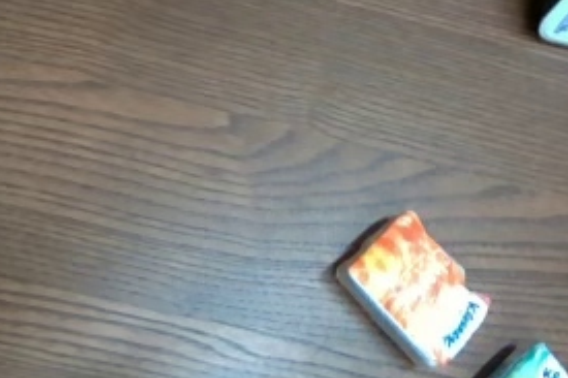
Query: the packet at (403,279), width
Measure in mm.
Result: I'd estimate 54 mm.
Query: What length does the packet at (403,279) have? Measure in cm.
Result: That's around 7.5 cm.
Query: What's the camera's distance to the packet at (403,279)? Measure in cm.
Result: Looks like 36.6 cm.
